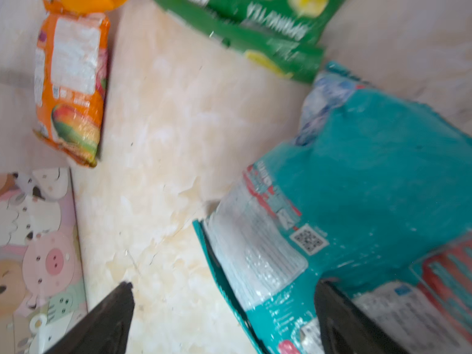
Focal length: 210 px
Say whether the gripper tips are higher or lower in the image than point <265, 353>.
The gripper tips are higher in the image.

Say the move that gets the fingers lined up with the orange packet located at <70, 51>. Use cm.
It needs 15.1 centimeters to the left and 9.8 centimeters up.

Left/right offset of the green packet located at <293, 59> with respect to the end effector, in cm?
For the green packet located at <293, 59>: 3.8 centimeters to the right.

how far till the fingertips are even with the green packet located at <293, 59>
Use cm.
5.7 centimeters or so.

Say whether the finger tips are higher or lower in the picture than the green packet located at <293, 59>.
The finger tips are lower in the picture.

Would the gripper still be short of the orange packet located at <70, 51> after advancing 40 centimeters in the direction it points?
no

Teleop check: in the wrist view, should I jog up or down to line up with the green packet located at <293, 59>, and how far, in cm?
Move 8.9 centimeters up.

